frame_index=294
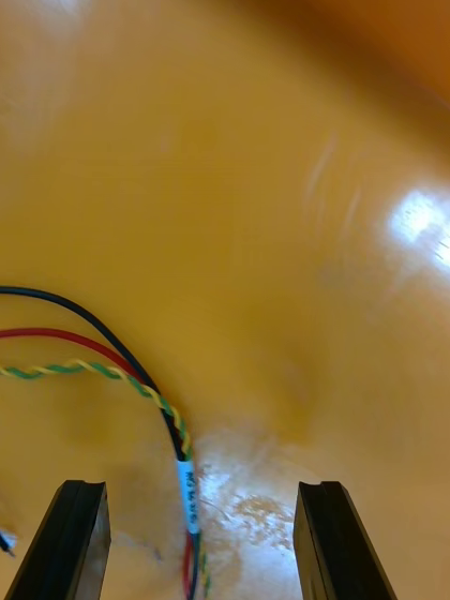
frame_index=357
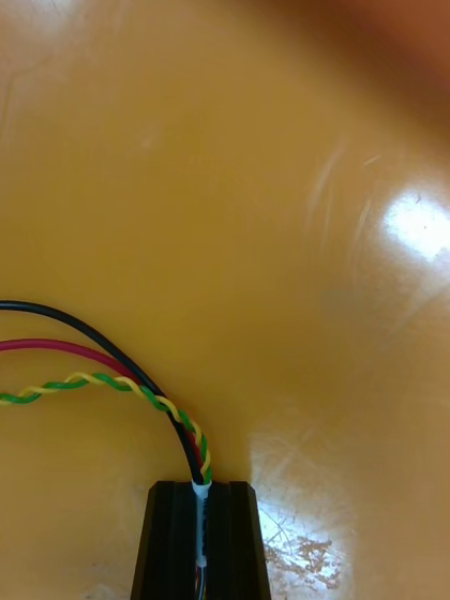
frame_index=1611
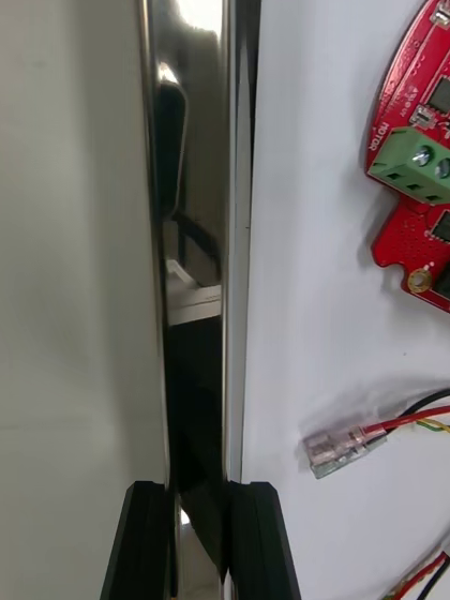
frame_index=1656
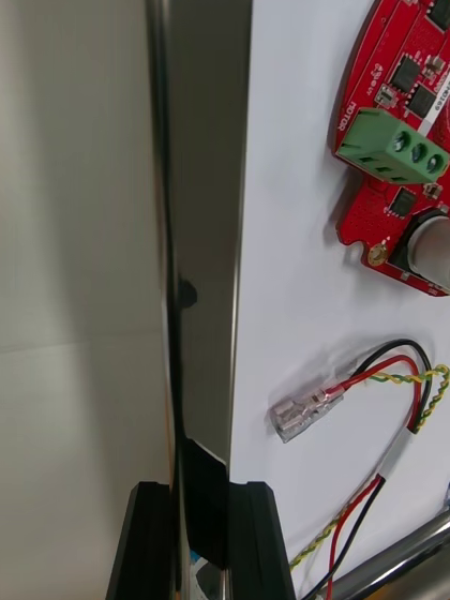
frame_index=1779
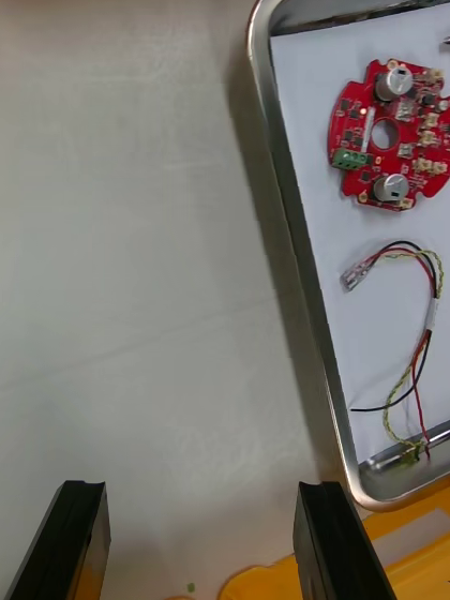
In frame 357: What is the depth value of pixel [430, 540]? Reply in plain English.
That's 0.11 m.
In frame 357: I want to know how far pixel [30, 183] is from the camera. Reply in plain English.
About 0.08 m.
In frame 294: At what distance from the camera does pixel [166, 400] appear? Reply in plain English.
Approximately 0.11 m.
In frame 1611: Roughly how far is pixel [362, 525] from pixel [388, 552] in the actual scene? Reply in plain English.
The distance is about 0.02 m.
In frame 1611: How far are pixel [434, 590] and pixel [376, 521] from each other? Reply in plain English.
The distance is about 0.05 m.
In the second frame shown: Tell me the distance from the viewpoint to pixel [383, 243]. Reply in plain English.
0.09 m or so.
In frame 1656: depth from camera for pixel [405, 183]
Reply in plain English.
I'd estimate 0.13 m.
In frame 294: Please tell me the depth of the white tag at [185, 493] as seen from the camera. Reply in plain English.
Depth: 0.12 m.
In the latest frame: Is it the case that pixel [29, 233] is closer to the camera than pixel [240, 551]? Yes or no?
Yes
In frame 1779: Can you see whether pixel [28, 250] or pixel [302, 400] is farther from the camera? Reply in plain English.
The more distant is pixel [302, 400].
